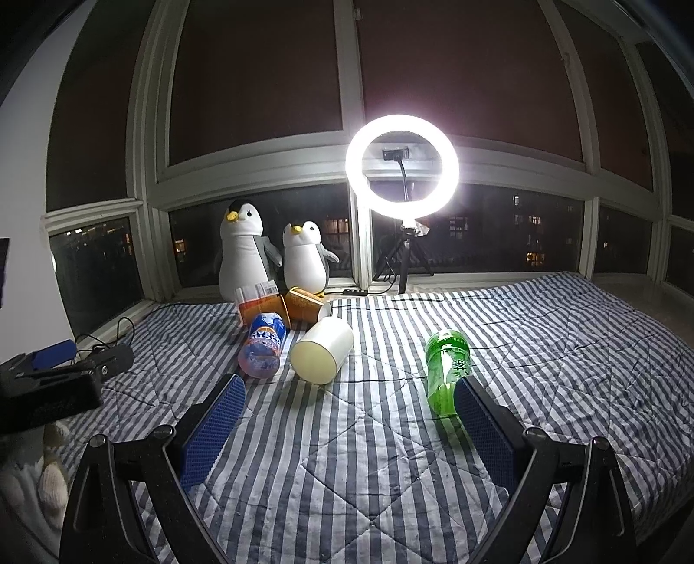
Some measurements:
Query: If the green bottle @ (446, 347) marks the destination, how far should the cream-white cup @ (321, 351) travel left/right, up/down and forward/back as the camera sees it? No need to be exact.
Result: Right: 0.16 m; up: 0.01 m; back: 0.02 m.
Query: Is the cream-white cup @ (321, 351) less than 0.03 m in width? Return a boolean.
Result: False
